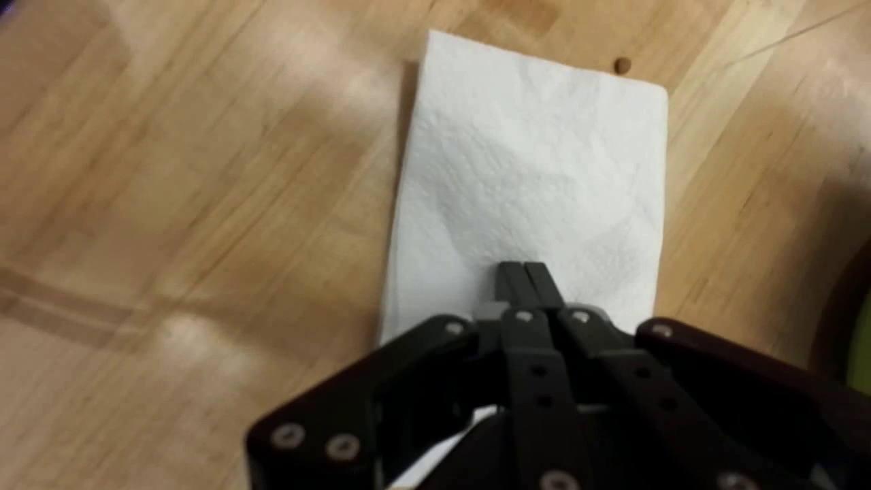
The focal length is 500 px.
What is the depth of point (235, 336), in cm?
15.3
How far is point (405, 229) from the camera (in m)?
0.162
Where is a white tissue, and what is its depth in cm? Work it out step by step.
Location: (533, 167)
Edge pixels: (400, 185), (662, 221)
Size in the image = √((662 − 400)² + (221 − 185)²) = 264 px
Actual size ≈ 9.5 cm
Depth = focal length × actual size ÷ size in the image = 500 × 9.5 ÷ 264 = 18.0 cm
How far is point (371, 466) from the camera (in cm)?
8.7
